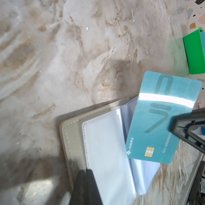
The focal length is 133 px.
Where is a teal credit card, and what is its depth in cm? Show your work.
Pixel: (162, 118)
Endpoints: (150, 161), (174, 75)
Size in pixels = sqrt((174 - 150)^2 + (161 - 75)^2) = 89 px
Actual size: about 8.5 cm
Distance from the camera = focal length * actual size / size in pixels = 133 * 8.5 / 89 = 12.7 cm
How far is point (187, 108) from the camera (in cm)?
12.6
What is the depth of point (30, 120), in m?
0.084
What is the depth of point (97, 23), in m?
0.138
